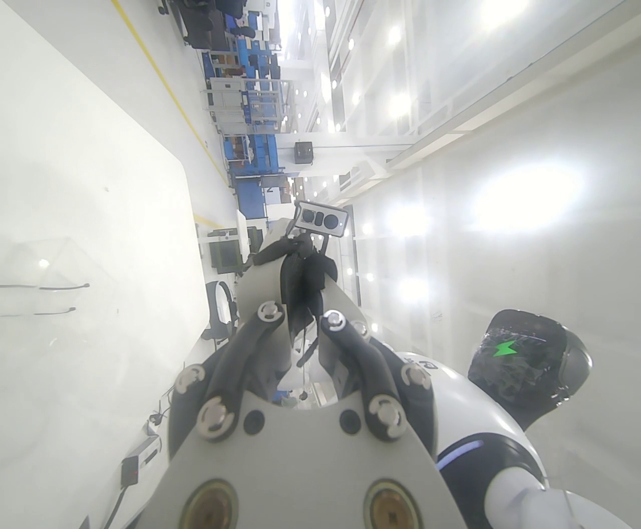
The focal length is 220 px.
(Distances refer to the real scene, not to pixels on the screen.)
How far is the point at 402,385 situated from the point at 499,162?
358.3 centimetres

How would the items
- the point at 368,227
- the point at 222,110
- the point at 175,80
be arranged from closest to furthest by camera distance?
the point at 175,80, the point at 222,110, the point at 368,227

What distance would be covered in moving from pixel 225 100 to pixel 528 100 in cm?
499.0

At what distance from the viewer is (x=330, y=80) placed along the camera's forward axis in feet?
19.103

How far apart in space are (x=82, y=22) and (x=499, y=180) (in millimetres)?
3699

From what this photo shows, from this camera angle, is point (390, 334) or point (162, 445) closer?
point (162, 445)

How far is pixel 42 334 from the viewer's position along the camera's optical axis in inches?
9.15

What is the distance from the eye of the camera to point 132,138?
0.440 meters

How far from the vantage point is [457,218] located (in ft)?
10.456

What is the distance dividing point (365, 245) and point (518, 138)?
12.290 ft

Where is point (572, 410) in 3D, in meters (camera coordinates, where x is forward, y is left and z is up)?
(2.423, -2.861, -1.601)

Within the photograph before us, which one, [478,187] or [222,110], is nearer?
[478,187]

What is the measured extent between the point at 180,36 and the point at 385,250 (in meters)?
5.072

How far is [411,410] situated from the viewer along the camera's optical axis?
0.237ft

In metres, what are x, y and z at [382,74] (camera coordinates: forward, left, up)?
(4.538, -1.512, 3.810)

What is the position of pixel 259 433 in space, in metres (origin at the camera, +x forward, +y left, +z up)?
(0.063, 0.014, -0.048)

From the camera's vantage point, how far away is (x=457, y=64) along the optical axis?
9.955 ft

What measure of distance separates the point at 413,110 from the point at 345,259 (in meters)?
3.800

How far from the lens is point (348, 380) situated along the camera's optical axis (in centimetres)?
8.4

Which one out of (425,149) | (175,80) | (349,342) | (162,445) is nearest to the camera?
(349,342)

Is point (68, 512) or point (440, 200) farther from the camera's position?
point (440, 200)

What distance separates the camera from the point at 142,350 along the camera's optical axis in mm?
390

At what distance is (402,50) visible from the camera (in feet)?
12.922
